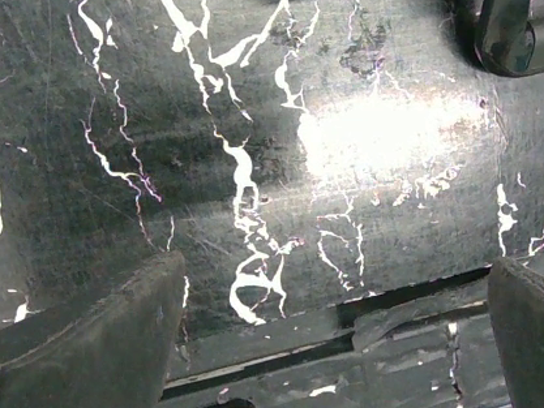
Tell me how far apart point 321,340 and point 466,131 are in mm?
131

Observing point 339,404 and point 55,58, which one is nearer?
point 55,58

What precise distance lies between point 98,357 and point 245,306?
17.7cm

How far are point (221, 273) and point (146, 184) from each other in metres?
0.05

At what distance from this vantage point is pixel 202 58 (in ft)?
0.80

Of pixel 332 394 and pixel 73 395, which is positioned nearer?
pixel 73 395

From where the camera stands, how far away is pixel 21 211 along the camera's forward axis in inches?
9.86

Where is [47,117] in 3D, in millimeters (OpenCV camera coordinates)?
(-90, -35, 241)

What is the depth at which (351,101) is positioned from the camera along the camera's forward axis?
256 millimetres

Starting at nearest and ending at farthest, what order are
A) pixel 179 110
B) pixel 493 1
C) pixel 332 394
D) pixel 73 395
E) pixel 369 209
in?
1. pixel 73 395
2. pixel 493 1
3. pixel 179 110
4. pixel 369 209
5. pixel 332 394

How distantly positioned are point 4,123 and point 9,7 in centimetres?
4.5

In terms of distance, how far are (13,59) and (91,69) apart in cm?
2.9

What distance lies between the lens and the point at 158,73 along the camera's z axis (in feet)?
0.79

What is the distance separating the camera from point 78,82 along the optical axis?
9.40 inches

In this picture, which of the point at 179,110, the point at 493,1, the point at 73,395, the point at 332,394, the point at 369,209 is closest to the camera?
the point at 73,395

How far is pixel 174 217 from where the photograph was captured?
0.26m

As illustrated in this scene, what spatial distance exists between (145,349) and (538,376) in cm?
8.2

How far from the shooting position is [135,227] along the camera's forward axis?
259 mm

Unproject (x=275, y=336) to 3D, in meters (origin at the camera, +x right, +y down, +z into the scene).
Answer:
(0.003, 0.067, 0.288)

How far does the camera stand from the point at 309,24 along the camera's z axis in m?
0.24

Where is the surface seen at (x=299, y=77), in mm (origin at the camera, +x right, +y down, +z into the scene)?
(13, -56, 250)

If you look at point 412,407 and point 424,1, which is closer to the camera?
point 424,1

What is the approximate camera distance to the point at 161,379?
5.37 inches
